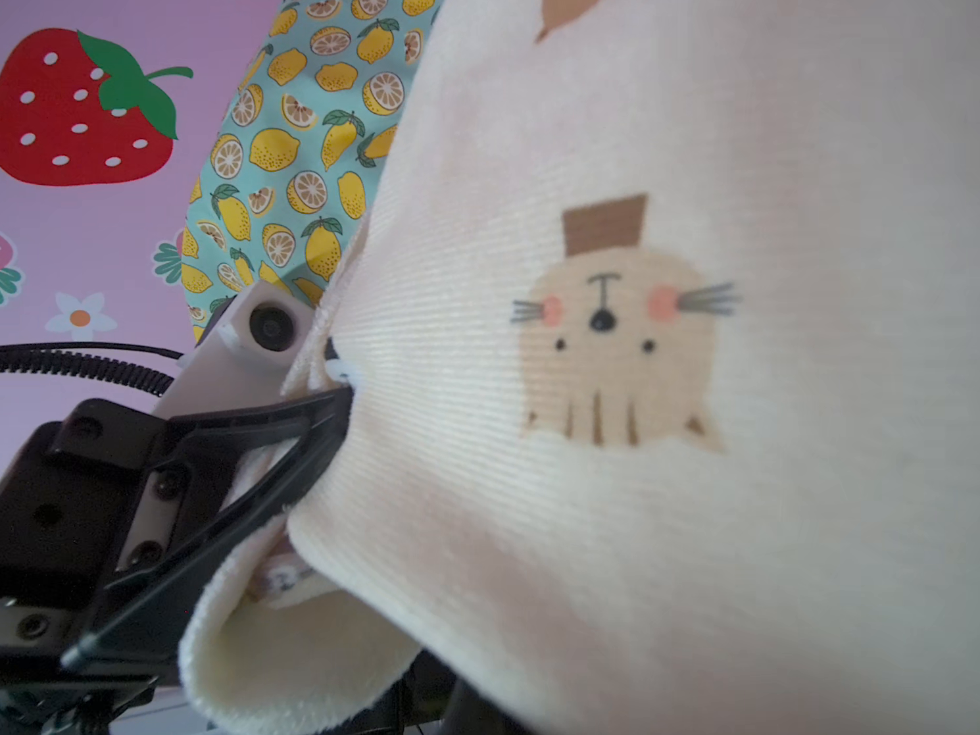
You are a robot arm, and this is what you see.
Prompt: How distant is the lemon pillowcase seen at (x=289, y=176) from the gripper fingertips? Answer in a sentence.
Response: The fingertips are 30.9 centimeters from the lemon pillowcase seen at (x=289, y=176).

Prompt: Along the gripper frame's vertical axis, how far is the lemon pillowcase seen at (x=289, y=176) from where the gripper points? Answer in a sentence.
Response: The TCP, moving up or down in gripper coordinates to center on the lemon pillowcase seen at (x=289, y=176), needs to go 4.7 centimeters up.

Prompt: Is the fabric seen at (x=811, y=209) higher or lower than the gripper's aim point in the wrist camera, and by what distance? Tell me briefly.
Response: 7.8 centimeters up relative to the gripper axis.

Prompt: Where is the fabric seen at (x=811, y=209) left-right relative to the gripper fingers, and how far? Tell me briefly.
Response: Should be 3.3 centimeters to the right.

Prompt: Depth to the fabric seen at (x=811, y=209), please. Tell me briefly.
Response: Estimated at 5.0 centimeters.

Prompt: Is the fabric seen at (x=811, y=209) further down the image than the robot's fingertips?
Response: No.

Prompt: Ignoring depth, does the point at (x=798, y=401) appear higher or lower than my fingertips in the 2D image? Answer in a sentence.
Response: The point at (x=798, y=401) is higher in the 2D image.

